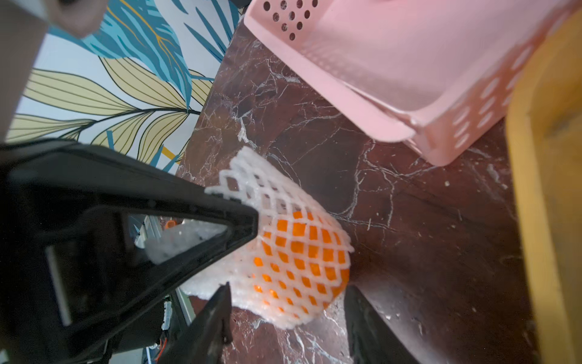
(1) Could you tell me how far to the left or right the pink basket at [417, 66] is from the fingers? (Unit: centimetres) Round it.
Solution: right 11cm
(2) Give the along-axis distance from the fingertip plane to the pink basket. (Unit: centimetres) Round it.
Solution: approximately 13cm
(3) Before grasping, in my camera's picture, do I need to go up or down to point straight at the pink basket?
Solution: up
